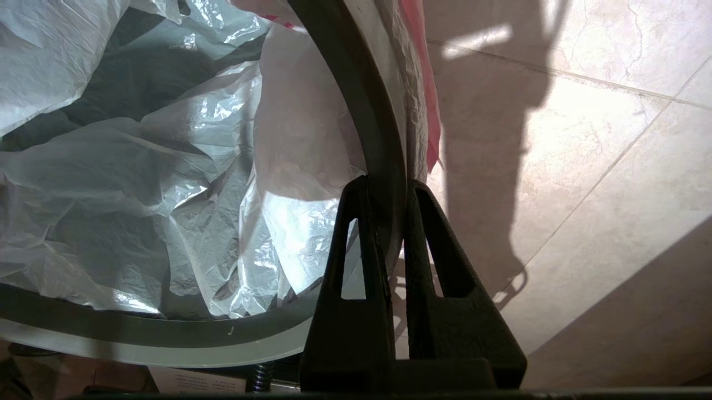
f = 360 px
Looking at the spot at pixel (634, 31) and the spot at pixel (70, 267), the camera sits closer to the spot at pixel (70, 267).
From where the picture was taken, the spot at pixel (154, 328) is about 0.206m away.
The straight-line distance between the spot at pixel (257, 239) and the spot at pixel (236, 301) is 0.038m.
The spot at pixel (191, 345) appears at a camera distance of 0.199m.
The spot at pixel (634, 31) and the spot at pixel (281, 199) are 0.375m apart.
Looking through the camera, the spot at pixel (236, 301) is about 0.204m away.
